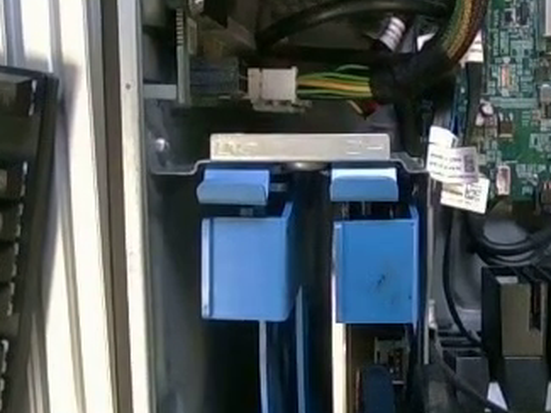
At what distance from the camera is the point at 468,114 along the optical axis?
0.24 meters

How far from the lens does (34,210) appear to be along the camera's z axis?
0.33 meters

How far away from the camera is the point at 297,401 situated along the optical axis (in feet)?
0.71

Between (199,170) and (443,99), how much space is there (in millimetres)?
118

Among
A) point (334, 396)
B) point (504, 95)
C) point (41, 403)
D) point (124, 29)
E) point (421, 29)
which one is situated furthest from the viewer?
point (41, 403)

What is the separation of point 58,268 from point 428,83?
21.6 centimetres

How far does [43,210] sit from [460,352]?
212 mm

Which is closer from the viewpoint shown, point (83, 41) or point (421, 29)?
point (421, 29)

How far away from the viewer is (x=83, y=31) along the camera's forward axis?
0.33 meters

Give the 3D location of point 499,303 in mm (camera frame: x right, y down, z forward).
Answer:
(79, 34, 228)

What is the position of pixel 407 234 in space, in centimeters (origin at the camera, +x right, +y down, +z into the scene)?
(3.3, 0.7, 16.5)

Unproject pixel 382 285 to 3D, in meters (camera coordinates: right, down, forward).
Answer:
(0.027, 0.020, 0.167)

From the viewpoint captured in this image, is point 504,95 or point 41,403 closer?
point 504,95

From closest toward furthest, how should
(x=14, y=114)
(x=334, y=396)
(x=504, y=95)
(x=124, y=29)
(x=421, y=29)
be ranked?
(x=124, y=29) → (x=334, y=396) → (x=421, y=29) → (x=504, y=95) → (x=14, y=114)

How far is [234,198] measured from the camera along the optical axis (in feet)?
0.55

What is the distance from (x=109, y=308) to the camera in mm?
352

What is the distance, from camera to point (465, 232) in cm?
30.2

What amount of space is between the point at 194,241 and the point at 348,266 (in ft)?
0.16

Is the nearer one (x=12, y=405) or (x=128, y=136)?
(x=128, y=136)

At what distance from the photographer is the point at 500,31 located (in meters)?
0.28

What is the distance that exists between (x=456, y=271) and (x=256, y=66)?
139mm

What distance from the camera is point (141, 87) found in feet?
0.52

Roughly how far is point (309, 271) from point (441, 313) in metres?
0.13
